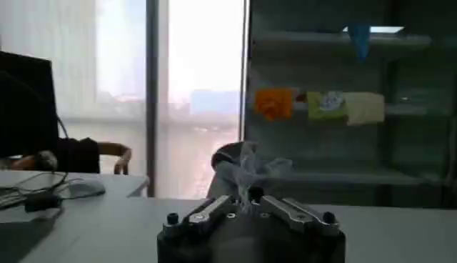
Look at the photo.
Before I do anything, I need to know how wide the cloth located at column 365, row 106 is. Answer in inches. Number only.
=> 7.4
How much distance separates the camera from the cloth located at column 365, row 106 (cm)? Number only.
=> 115.8
